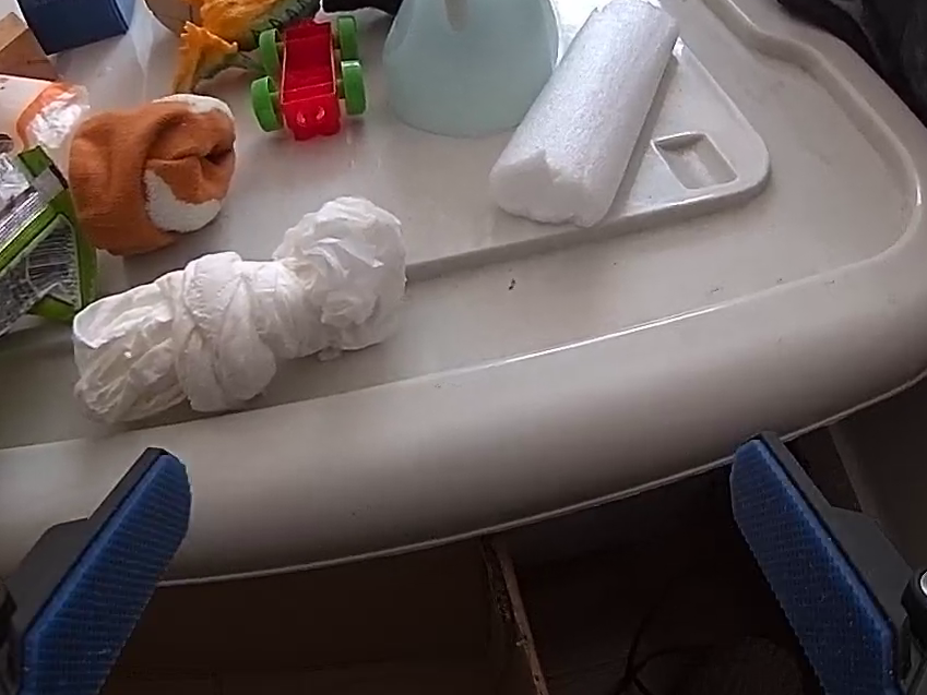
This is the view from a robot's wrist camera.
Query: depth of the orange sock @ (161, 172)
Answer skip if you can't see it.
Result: 17.2 cm
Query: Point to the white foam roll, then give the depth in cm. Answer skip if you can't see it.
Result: (584, 109), 20.4 cm
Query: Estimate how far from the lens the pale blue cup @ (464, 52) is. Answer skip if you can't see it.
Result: 22.1 cm
